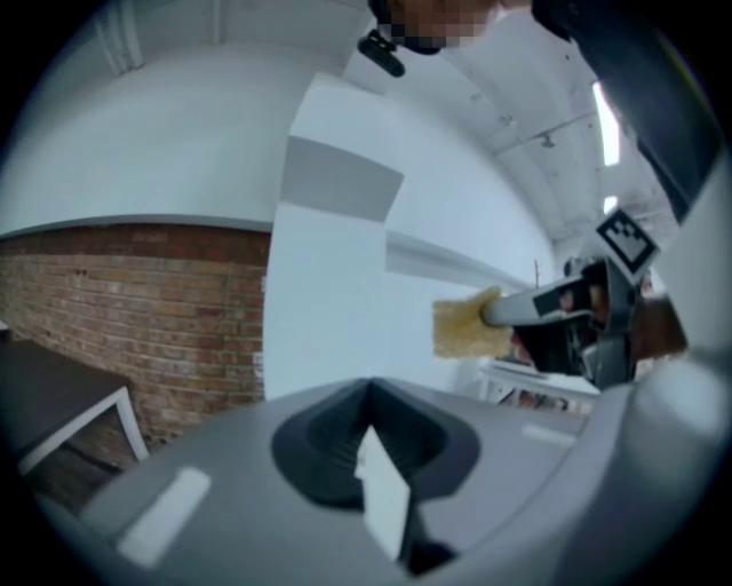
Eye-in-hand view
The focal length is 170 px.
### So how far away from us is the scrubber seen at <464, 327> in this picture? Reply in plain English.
In this image, the depth of the scrubber seen at <464, 327> is roughly 15.3 cm.

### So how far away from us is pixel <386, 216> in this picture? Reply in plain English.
In this image, the depth of pixel <386, 216> is roughly 62.1 cm.

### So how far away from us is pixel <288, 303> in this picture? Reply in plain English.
In this image, the depth of pixel <288, 303> is roughly 48.6 cm.

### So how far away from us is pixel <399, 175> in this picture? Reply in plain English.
In this image, the depth of pixel <399, 175> is roughly 51.0 cm.

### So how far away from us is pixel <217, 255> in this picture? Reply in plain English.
In this image, the depth of pixel <217, 255> is roughly 52.7 cm.

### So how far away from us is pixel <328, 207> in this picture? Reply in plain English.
In this image, the depth of pixel <328, 207> is roughly 54.0 cm.

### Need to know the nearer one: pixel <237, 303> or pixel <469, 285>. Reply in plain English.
Comparing how far pixel <237, 303> and pixel <469, 285> are from the camera, the nearer is pixel <237, 303>.

